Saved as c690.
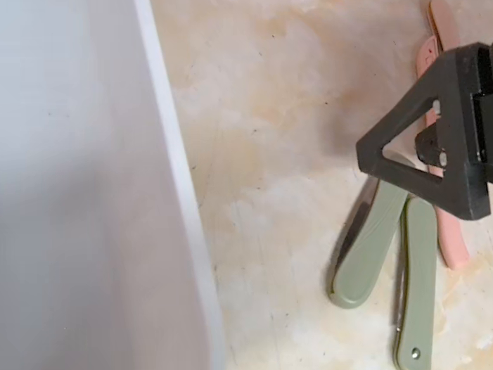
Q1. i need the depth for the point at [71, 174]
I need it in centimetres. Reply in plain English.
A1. The point at [71, 174] sits 23.5 centimeters from the camera.

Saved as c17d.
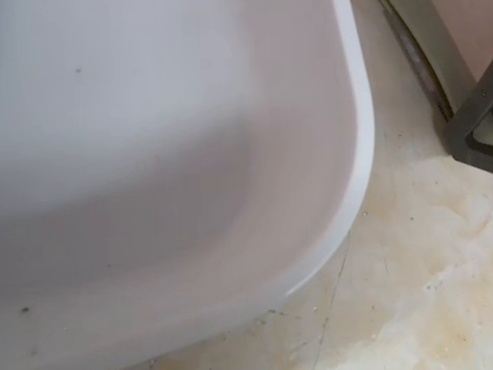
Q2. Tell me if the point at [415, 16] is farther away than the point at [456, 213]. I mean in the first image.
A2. Yes

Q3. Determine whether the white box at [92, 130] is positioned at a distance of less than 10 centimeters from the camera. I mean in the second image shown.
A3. No

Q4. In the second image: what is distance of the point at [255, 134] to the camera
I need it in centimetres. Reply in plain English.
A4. Along the camera's viewing axis, the point at [255, 134] is 18.3 centimeters out.

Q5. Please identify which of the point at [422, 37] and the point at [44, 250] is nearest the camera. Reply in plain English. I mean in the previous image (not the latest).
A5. Of the point at [422, 37] and the point at [44, 250], the one in front from the camera's view is the point at [44, 250].

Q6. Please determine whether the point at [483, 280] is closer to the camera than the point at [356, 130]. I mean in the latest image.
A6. No

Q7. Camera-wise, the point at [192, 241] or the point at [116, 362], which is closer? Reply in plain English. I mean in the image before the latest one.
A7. Of the point at [192, 241] and the point at [116, 362], the camera is closer to the point at [192, 241].

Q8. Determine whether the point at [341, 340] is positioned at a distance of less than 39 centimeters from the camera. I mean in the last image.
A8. Yes

